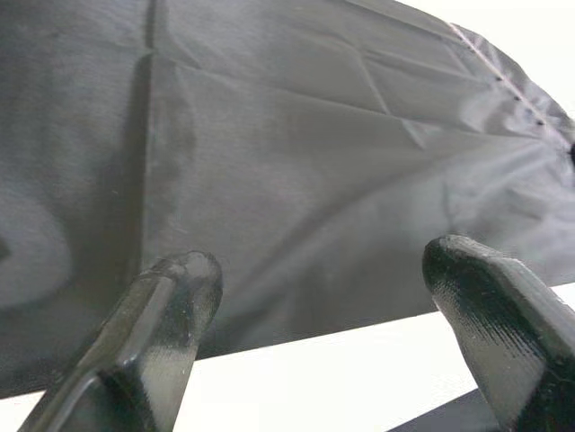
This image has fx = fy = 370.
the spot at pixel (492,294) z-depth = 2.8 in
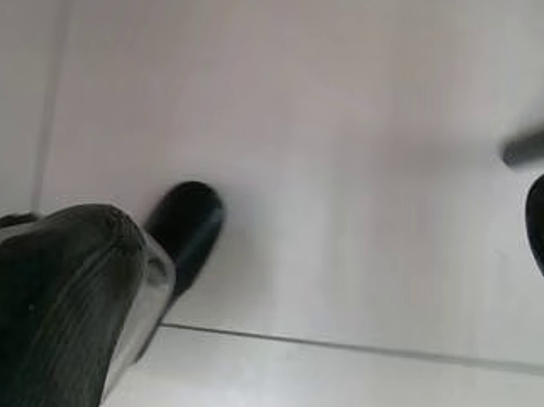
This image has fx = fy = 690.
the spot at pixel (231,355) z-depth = 25.9 in
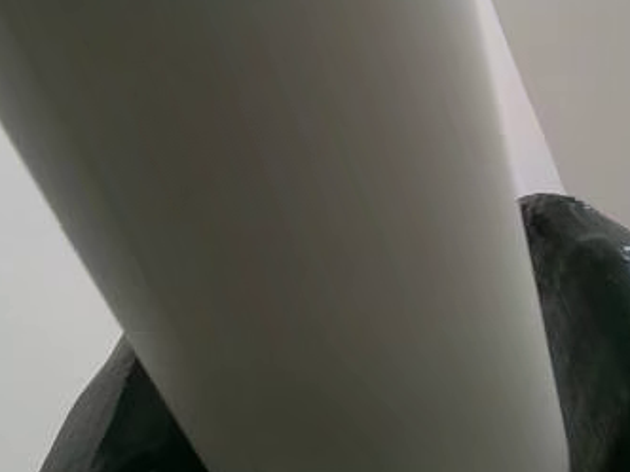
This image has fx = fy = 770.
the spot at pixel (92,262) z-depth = 2.3 in
